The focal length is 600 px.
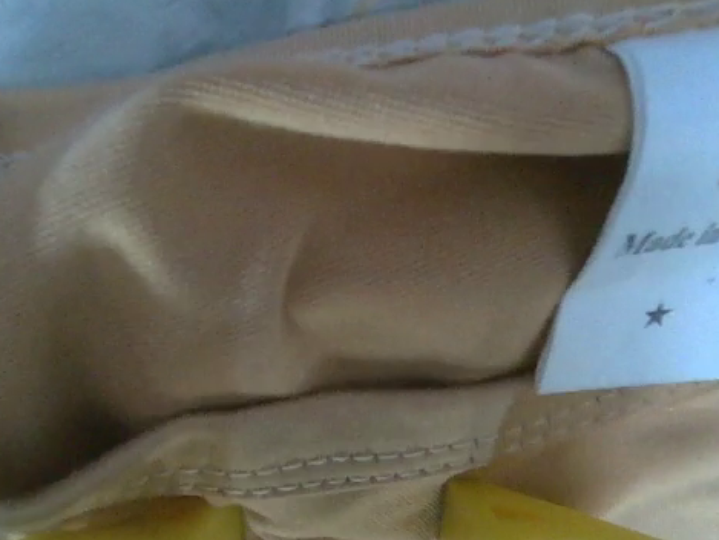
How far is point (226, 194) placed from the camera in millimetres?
64

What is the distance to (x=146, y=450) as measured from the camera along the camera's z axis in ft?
0.225

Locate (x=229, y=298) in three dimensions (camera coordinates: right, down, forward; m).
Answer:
(-0.014, 0.003, 0.066)

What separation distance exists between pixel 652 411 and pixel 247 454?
0.057 m

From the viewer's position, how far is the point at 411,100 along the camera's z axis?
6.1cm

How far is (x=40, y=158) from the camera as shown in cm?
6.2

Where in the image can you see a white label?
[689, 224]

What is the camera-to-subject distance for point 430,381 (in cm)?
7.8

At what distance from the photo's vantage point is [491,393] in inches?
3.06

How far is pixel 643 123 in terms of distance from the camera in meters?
0.063

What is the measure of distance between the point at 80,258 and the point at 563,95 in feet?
0.173

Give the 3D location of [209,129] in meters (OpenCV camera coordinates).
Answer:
(-0.015, -0.014, 0.061)

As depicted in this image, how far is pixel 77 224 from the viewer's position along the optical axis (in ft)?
0.197

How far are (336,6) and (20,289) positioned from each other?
0.049m

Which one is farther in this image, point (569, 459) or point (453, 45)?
point (569, 459)

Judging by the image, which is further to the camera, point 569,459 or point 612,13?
point 569,459

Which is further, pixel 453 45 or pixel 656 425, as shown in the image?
pixel 656 425

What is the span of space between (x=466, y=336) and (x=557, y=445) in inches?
0.99
